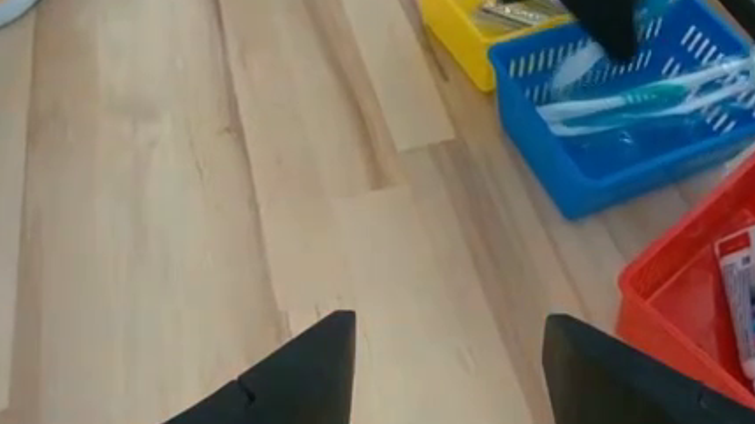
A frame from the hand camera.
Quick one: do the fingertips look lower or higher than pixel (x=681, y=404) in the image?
Higher.
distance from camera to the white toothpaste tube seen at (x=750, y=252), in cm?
Approx. 31.1 centimeters.
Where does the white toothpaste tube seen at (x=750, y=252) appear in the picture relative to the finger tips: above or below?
Above.
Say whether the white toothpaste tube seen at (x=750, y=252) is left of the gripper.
No.
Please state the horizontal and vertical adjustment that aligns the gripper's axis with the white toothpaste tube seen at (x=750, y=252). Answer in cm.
17.7 centimeters to the right; 6.2 centimeters down.
